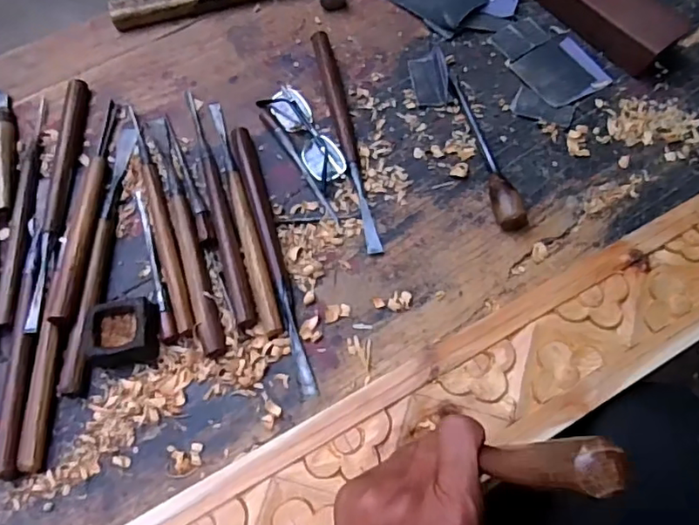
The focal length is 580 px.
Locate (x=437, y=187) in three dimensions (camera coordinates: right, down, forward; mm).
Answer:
(84, -72, 534)

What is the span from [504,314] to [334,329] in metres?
0.139

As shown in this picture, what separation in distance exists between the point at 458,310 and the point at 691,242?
8.01 inches

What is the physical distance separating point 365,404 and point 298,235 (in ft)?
0.544

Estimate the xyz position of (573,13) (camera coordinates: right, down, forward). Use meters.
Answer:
(0.243, -0.271, 0.595)

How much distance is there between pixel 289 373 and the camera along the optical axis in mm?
472

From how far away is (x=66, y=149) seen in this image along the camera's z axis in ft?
1.823

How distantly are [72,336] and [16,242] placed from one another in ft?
0.356

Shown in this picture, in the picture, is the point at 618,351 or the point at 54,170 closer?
the point at 618,351

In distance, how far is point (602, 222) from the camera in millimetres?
512

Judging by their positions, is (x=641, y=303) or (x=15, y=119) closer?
(x=641, y=303)

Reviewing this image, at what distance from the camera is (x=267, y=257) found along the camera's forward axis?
19.63 inches

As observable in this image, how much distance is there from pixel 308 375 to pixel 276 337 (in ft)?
0.133

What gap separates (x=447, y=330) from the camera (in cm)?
48.1

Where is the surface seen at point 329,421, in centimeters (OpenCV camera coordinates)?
(-1.3, 11.4, 42.9)

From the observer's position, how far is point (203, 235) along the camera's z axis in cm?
51.5

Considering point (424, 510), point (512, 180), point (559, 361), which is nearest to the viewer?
point (424, 510)

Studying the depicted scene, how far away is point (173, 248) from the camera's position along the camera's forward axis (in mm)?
512

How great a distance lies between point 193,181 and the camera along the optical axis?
1.782 ft

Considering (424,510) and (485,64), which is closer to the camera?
(424,510)

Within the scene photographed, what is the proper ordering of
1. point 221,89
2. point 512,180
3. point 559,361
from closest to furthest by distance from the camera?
point 559,361 → point 512,180 → point 221,89

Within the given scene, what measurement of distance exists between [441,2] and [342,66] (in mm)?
133

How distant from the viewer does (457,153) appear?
21.49 inches
